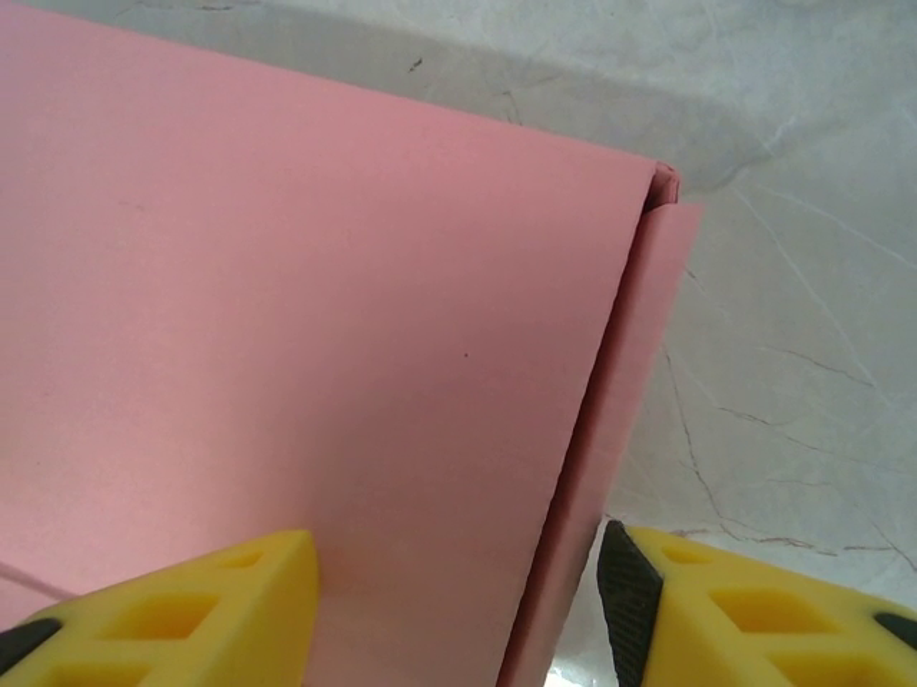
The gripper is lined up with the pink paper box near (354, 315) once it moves 0.7 inches to the left and 1.4 inches up.
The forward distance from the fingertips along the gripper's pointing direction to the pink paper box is 0.8 inches.
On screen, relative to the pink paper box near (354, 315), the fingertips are lower.
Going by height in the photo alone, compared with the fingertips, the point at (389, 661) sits lower.
